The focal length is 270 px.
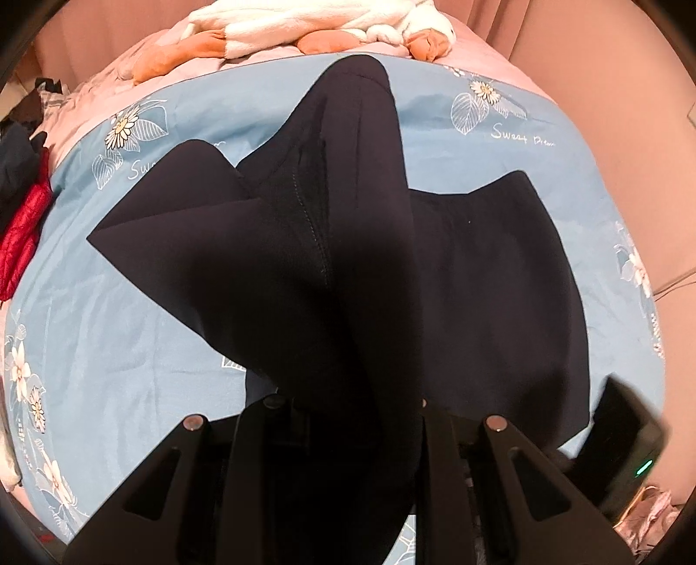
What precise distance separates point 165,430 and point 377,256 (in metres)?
0.26

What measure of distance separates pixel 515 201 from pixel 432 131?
0.503ft

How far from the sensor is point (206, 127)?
0.819 feet

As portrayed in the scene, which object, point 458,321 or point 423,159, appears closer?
point 458,321

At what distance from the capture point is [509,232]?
23.0 cm

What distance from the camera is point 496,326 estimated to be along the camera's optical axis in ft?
0.65

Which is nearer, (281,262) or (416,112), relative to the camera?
(281,262)

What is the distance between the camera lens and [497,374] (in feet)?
0.60

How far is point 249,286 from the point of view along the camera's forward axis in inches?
3.36

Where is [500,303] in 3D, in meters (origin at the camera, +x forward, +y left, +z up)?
(0.207, -0.133, -0.014)

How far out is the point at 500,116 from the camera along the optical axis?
1.000ft

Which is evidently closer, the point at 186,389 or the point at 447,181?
the point at 186,389

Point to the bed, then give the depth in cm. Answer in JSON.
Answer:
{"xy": [129, 330], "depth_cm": 21.3}

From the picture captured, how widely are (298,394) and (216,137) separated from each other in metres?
0.32

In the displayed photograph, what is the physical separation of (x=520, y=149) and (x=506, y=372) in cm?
35.0

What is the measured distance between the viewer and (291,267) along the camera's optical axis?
0.09m

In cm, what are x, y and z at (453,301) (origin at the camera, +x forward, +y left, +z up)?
(21.6, -9.0, -1.3)

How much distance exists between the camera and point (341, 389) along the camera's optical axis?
8.2 centimetres
